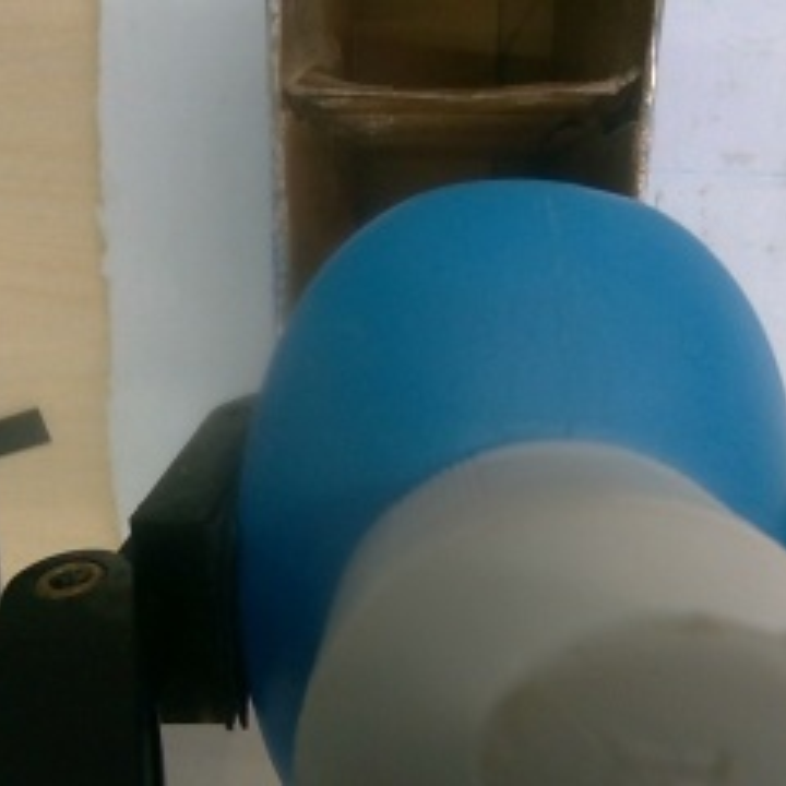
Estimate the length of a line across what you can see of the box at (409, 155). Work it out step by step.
True size ≈ 10.2 cm
Edges: (280, 155), (643, 155)
Size in the image = 643 - 280 = 363 px
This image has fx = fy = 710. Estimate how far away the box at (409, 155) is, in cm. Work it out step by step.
Depth = focal length * true size / size in the image = 710 * 10.2 / 363 = 20.0 cm
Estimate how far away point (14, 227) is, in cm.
38.3
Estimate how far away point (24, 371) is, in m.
0.400
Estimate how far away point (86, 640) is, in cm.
7.0
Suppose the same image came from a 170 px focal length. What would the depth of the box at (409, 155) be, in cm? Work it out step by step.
Depth = focal length * true size / size in the image = 170 * 10.2 / 363 = 4.8 cm
